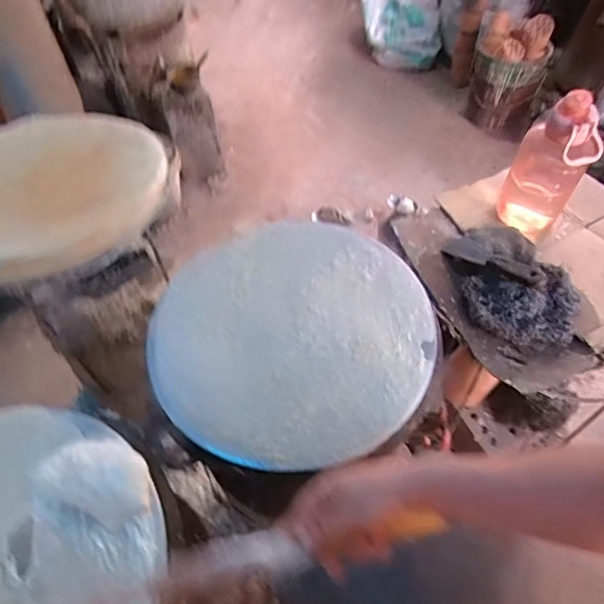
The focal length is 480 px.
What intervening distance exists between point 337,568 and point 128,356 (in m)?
0.67

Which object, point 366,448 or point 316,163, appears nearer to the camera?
point 366,448

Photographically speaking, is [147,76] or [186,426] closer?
[186,426]

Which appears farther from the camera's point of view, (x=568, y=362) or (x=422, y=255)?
(x=422, y=255)

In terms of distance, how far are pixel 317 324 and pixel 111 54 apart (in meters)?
1.93

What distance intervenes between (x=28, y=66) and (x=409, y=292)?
4.643 feet

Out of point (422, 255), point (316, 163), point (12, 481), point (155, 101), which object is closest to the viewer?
point (12, 481)

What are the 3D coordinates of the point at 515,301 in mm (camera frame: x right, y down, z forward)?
(330, -1, 746)

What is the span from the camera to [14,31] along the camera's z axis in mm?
1384

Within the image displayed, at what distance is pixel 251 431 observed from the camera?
22.06 inches

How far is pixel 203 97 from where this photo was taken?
2035 mm

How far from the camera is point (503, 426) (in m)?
1.03

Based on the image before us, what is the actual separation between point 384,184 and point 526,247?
1290 mm

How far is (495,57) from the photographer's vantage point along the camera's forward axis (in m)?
2.11

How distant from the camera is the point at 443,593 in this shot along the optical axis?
1270 mm

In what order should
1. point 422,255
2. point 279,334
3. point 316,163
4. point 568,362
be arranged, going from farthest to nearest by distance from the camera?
point 316,163 → point 422,255 → point 568,362 → point 279,334

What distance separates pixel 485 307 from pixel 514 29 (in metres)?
1.94

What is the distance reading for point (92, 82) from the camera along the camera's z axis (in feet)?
7.97

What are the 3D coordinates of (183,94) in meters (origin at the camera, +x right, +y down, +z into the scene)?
(-0.488, -0.851, 1.988)

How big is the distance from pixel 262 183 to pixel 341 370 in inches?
69.22

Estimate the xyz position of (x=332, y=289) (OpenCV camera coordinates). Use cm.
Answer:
(4.3, -1.7, 66.8)

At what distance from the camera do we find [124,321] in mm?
908

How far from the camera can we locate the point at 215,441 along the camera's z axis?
56.3 centimetres
